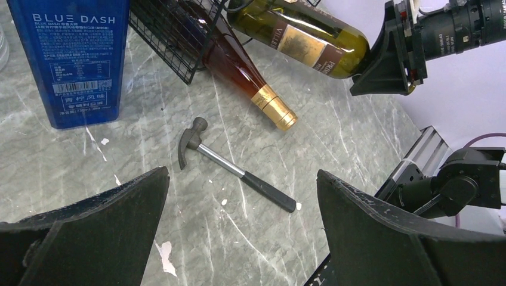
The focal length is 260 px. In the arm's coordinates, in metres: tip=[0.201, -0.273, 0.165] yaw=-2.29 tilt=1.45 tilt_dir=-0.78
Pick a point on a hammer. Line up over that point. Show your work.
Hammer: pixel (190, 141)
Going straight down, the gripper lands at: (176, 227)
Offset right in the image ≈ -0.005 m, after correcting for the viewing angle (in raw pixels, the point is right of the landing spot)
Offset up in the image ≈ 0.092 m
Image right, in the arm's axes = (cos(yaw), sin(yaw)) = (cos(-2.29), sin(-2.29)) = (-0.659, -0.752)
Image up, in the arm's axes = (-sin(yaw), cos(yaw)) = (0.752, -0.659)
Move = offset right × image right + offset up × image up = -0.005 × (-0.659, -0.752) + 0.092 × (0.752, -0.659) = (0.072, -0.057) m
New position = tip + move = (0.201, -0.273) + (0.072, -0.057) = (0.273, -0.330) m
Distance to move = √(0.072² + (-0.057)²) = 0.092 m
Lined up to begin with (within 0.02 m)? 0.092 ≥ 0.02, so no
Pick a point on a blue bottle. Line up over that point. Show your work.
Blue bottle: pixel (71, 30)
Going straight down, the gripper lands at: (176, 227)
Offset right in the image ≈ -0.113 m
Offset up in the image ≈ 0.079 m
Image right, in the arm's axes = (cos(yaw), sin(yaw)) = (cos(-2.29), sin(-2.29)) = (-0.659, -0.752)
Image up, in the arm's axes = (-sin(yaw), cos(yaw)) = (0.752, -0.659)
Move = offset right × image right + offset up × image up = -0.113 × (-0.659, -0.752) + 0.079 × (0.752, -0.659) = (0.134, 0.033) m
New position = tip + move = (0.201, -0.273) + (0.134, 0.033) = (0.335, -0.240) m
Distance to move = √(0.134² + 0.033²) = 0.138 m
Lined up to begin with (within 0.02 m)? 0.138 ≥ 0.02, so no
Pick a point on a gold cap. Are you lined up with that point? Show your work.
Gold cap: pixel (266, 98)
Going straight down, the gripper lands at: (176, 227)
Offset right in the image ≈ 0.072 m
Offset up in the image ≈ 0.158 m
Image right, in the arm's axes = (cos(yaw), sin(yaw)) = (cos(-2.29), sin(-2.29)) = (-0.659, -0.752)
Image up, in the arm's axes = (-sin(yaw), cos(yaw)) = (0.752, -0.659)
Move = offset right × image right + offset up × image up = 0.072 × (-0.659, -0.752) + 0.158 × (0.752, -0.659) = (0.071, -0.158) m
New position = tip + move = (0.201, -0.273) + (0.071, -0.158) = (0.272, -0.431) m
Distance to move = √(0.071² + (-0.158)²) = 0.173 m
Lined up (within 0.02 m)? 0.173 ≥ 0.02, so no
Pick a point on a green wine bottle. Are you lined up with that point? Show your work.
Green wine bottle: pixel (283, 23)
Going straight down, the gripper lands at: (176, 227)
Offset right in the image ≈ 0.075 m
Offset up in the image ≈ 0.259 m
Image right, in the arm's axes = (cos(yaw), sin(yaw)) = (cos(-2.29), sin(-2.29)) = (-0.659, -0.752)
Image up, in the arm's axes = (-sin(yaw), cos(yaw)) = (0.752, -0.659)
Move = offset right × image right + offset up × image up = 0.075 × (-0.659, -0.752) + 0.259 × (0.752, -0.659) = (0.145, -0.227) m
New position = tip + move = (0.201, -0.273) + (0.145, -0.227) = (0.346, -0.500) m
Distance to move = √(0.145² + (-0.227)²) = 0.269 m
Lined up (within 0.02 m)? 0.269 ≥ 0.02, so no
